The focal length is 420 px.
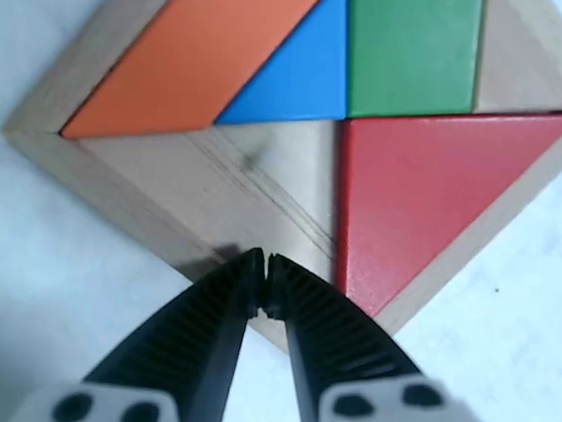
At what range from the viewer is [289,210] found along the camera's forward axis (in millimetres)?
140

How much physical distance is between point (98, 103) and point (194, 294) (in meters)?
0.06

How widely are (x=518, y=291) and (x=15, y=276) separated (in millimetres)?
175

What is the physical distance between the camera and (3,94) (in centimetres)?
11.4

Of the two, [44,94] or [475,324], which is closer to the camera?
[44,94]

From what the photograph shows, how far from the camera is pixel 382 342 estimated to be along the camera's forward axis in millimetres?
92

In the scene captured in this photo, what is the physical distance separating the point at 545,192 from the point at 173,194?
0.13 metres

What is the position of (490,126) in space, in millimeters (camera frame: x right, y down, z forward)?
(69, -28, 139)

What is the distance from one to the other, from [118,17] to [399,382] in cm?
11.1

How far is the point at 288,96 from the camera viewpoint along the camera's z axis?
0.12 meters

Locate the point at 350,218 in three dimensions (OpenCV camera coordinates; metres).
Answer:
(0.023, 0.002, 0.140)

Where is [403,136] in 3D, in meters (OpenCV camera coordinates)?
(0.039, -0.024, 0.135)

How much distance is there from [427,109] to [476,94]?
17mm

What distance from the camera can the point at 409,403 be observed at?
0.07 meters

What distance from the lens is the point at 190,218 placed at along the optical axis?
0.440 ft

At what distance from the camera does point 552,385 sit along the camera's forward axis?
6.99 inches

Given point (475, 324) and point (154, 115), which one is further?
point (475, 324)

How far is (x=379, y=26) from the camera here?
12.4 cm

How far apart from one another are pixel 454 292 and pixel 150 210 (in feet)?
0.37

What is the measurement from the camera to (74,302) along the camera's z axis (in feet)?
0.43
